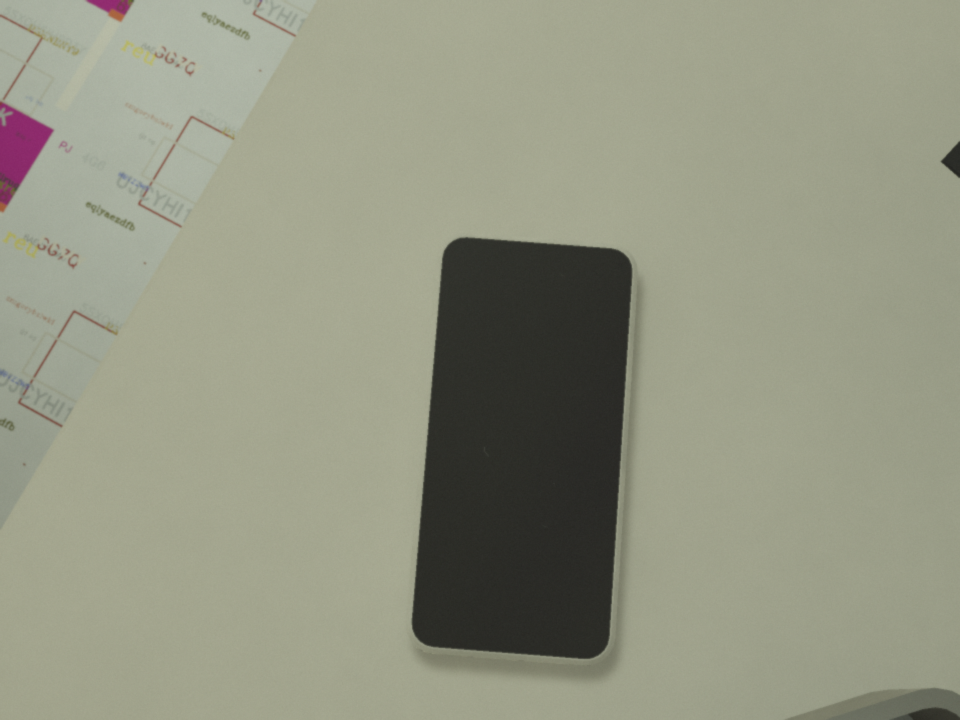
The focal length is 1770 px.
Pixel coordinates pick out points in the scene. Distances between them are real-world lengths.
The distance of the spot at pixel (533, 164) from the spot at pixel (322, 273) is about 3.3 in.
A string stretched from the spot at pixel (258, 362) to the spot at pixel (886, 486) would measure 8.7 in.
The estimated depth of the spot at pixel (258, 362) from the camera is 24.1 in.
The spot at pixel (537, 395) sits 23.7 in from the camera.
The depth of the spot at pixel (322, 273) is 24.4 in.
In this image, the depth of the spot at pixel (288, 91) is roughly 24.9 in.
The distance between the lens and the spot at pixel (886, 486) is 23.8 in.
